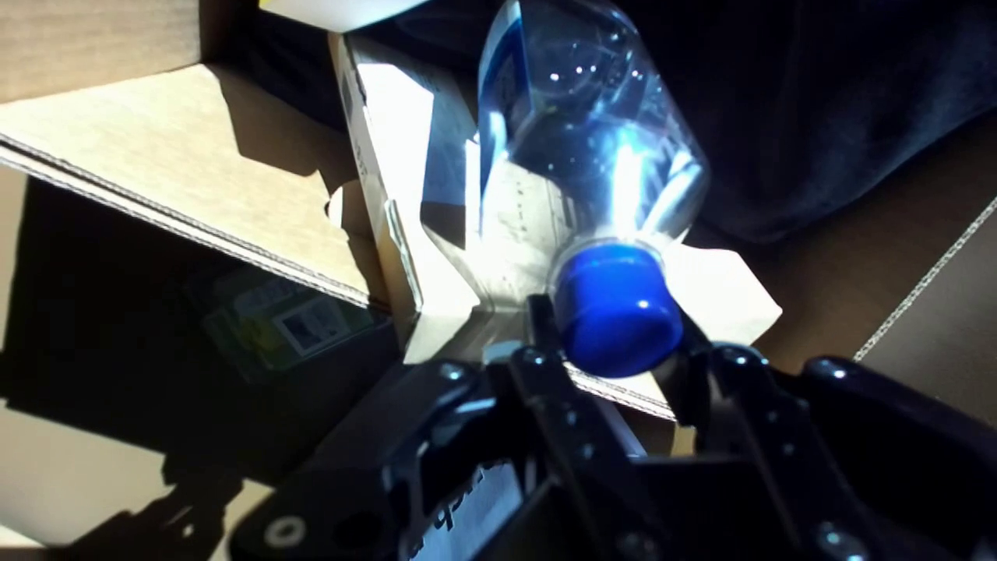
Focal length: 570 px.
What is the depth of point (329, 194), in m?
0.260
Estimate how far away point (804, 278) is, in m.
0.249
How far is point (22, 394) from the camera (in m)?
0.463
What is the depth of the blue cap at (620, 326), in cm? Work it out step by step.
Physical size ~ 3.4 cm
Opposite edges: (593, 246), (636, 373)
Size in pixels = sqrt((636 - 593)**2 + (373 - 246)**2) = 134 px
Distance from the camera = focal length * physical size / size in pixels = 570 * 3.4 / 134 = 14.5 cm
